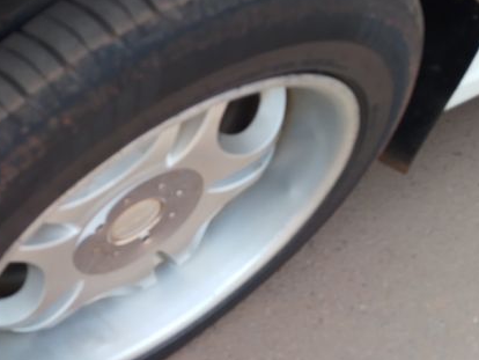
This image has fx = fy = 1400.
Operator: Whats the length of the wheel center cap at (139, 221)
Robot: 0.5 feet.
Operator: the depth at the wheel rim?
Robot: 4.6 feet.
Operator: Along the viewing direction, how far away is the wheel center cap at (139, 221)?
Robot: 4.5 feet.
